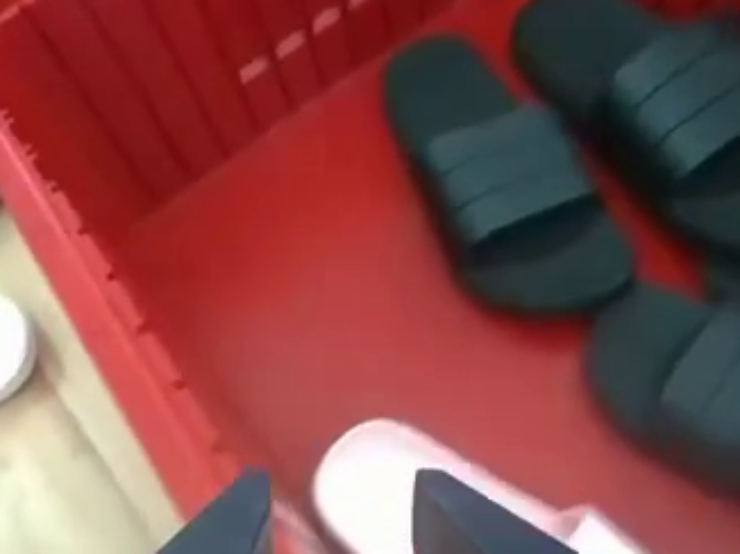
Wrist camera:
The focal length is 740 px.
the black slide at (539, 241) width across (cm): 8.7
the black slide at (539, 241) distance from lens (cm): 43.6
